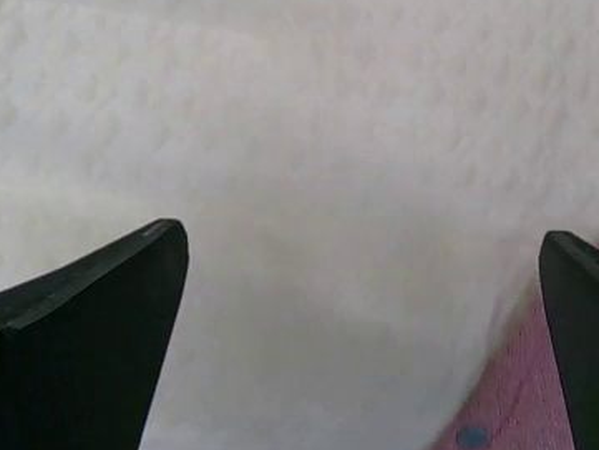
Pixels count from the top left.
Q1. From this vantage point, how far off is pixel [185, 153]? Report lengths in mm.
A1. 224 mm

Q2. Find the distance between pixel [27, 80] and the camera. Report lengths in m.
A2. 0.217 m

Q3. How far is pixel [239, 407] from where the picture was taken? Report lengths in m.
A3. 0.237 m

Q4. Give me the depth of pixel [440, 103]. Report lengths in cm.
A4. 23.0 cm

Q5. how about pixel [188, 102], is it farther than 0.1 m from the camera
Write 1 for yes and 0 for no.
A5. 1

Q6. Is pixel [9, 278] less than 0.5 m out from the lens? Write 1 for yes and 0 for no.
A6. 1

